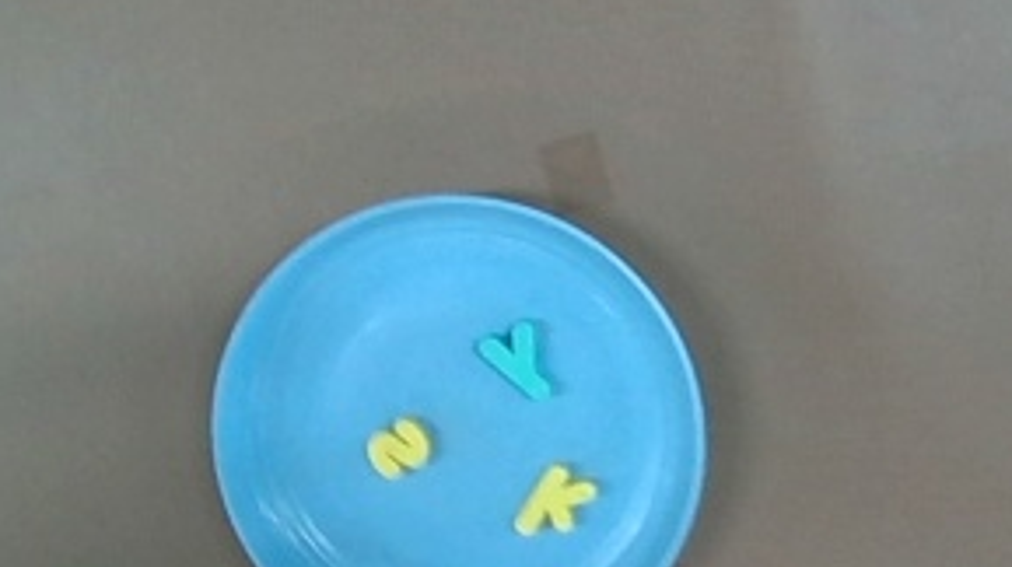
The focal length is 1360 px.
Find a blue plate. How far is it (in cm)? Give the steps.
Pixel: (456, 400)
Edges: (211, 435), (702, 435)
Span in pixels = 702 - 211 = 491 px
Actual span ≈ 19.8 cm
Distance = focal length * actual span / span in pixels = 1360 * 19.8 / 491 = 54.8 cm
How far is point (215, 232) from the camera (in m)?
0.56
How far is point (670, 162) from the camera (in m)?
0.55
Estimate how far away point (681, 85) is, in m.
0.54
